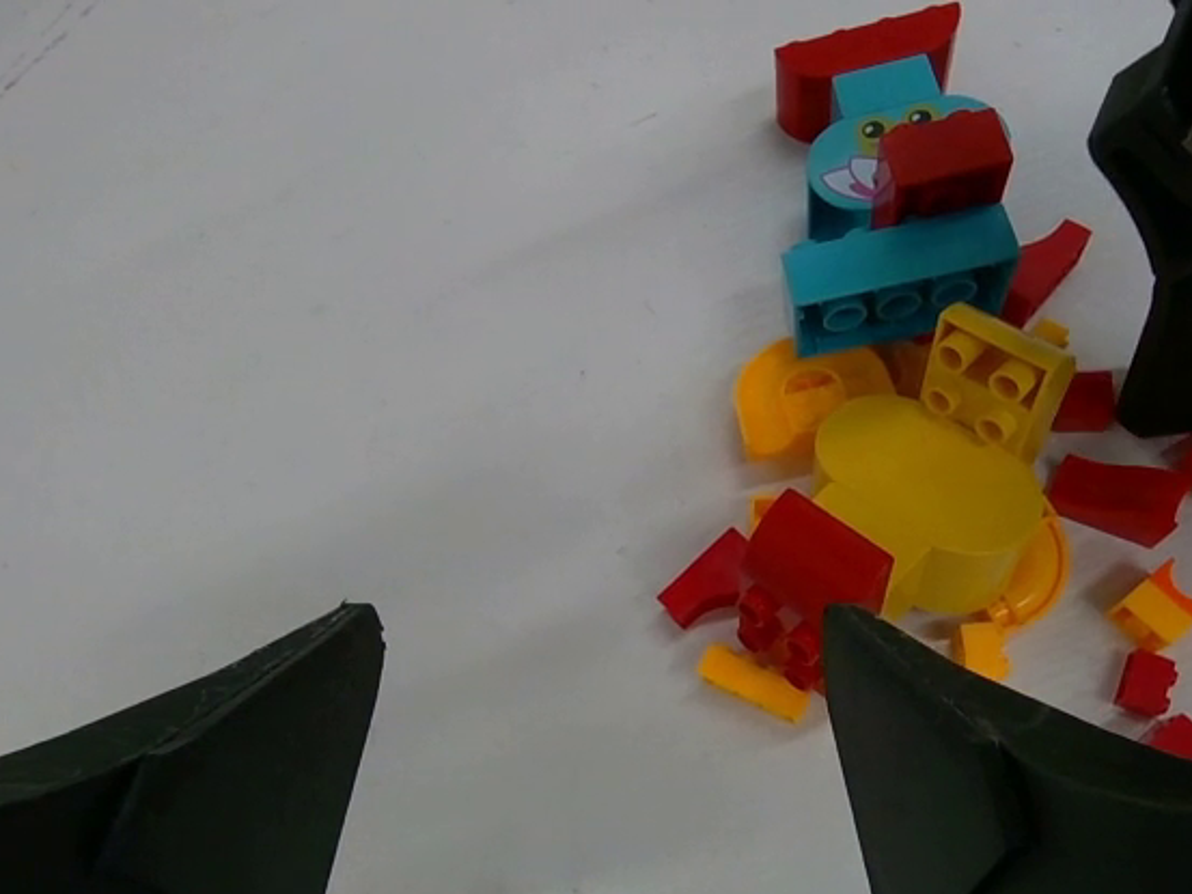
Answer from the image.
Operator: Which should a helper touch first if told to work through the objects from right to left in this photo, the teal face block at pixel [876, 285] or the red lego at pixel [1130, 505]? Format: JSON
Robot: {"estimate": "the red lego"}
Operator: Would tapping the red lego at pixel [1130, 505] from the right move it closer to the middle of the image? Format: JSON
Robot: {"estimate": "yes"}
